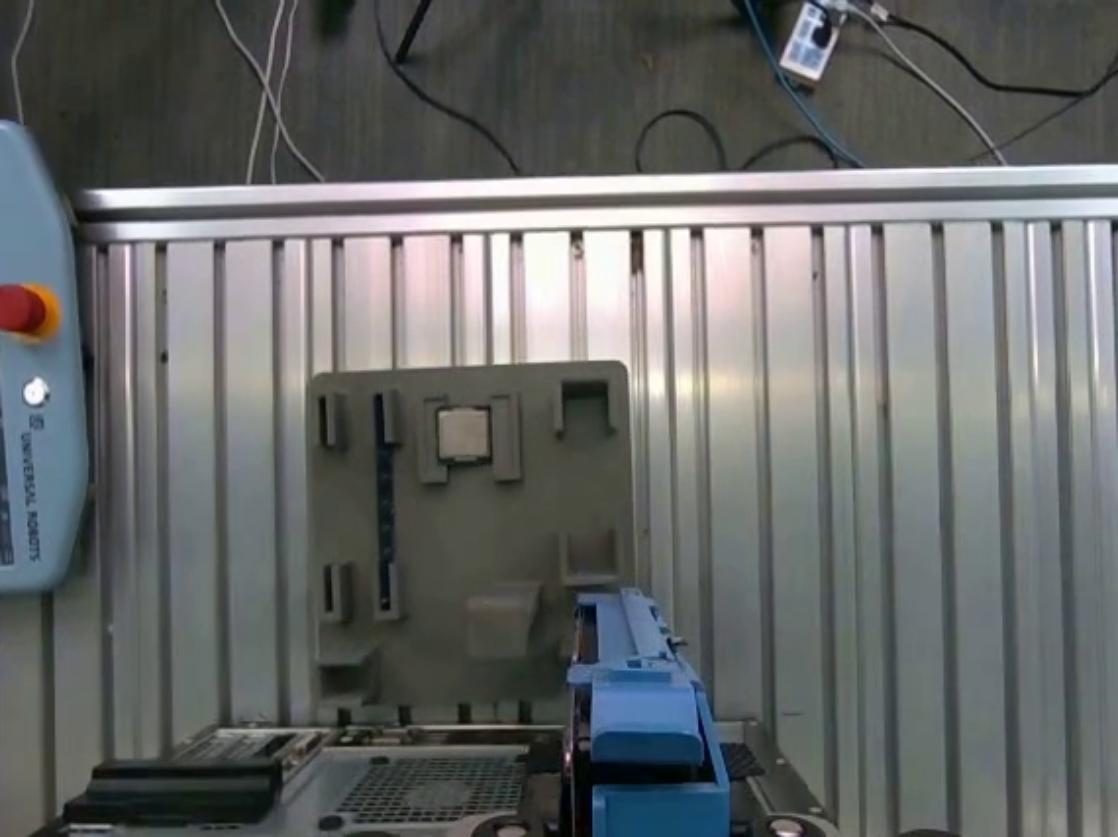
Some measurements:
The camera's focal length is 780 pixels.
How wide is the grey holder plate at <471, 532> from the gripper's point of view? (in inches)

8.3

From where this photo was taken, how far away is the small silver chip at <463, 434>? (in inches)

19.6

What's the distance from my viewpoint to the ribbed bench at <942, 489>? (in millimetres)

514

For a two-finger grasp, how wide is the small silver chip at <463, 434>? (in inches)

1.3

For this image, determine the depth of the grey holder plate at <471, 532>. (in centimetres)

50.5

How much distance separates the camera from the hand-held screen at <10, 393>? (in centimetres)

48.0

